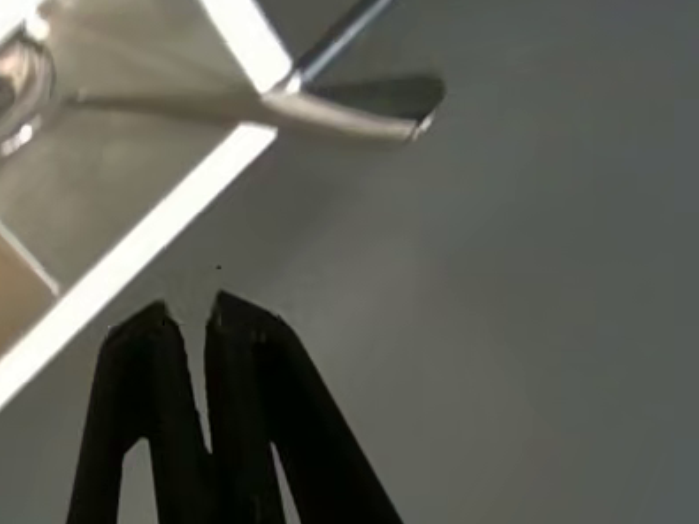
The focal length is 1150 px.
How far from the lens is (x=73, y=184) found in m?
0.313

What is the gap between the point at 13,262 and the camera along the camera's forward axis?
299mm

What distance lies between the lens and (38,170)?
0.324m

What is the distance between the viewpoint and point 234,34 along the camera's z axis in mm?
282

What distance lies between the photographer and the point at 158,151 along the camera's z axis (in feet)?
1.002

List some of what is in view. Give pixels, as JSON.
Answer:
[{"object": "silver fork", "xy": [347, 108]}]

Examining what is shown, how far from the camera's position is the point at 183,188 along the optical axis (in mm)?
293

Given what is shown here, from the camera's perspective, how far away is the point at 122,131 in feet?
1.049

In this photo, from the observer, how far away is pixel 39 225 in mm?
307
